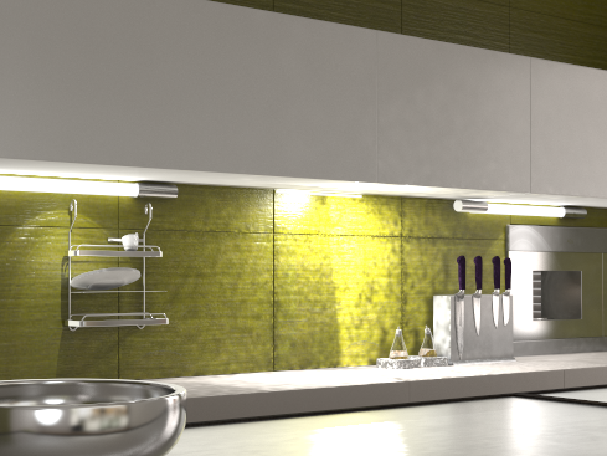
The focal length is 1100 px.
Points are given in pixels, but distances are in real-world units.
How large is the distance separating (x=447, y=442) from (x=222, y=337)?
65.6 inches

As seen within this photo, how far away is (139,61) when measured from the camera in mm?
2656

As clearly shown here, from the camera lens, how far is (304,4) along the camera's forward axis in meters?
3.40

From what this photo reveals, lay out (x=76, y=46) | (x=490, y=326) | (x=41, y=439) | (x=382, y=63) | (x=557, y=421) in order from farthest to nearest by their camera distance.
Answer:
(x=490, y=326) → (x=382, y=63) → (x=76, y=46) → (x=557, y=421) → (x=41, y=439)

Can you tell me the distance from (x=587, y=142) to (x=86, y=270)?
5.74ft

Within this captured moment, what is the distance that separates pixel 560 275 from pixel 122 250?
1.81 m

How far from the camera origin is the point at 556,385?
335 centimetres

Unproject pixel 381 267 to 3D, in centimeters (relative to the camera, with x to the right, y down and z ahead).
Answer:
(25, 13, 355)

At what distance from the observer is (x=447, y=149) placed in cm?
328

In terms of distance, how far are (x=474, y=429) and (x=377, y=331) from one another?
1829 millimetres

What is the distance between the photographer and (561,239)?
161 inches

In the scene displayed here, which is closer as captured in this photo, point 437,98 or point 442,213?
point 437,98

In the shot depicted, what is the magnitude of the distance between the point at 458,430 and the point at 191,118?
4.29 feet

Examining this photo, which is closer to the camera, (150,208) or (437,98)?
(150,208)

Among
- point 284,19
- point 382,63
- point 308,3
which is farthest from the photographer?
point 308,3

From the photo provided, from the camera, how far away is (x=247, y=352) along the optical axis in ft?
10.6

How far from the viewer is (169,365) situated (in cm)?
306

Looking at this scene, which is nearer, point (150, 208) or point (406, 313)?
point (150, 208)

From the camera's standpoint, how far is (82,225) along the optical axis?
2912mm

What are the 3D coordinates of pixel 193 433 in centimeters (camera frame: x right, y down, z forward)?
(-17, 31, 166)

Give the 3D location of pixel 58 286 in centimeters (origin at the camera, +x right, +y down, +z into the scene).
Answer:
(-64, 15, 286)

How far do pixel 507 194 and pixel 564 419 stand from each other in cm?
178

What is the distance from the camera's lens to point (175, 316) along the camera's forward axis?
3076mm
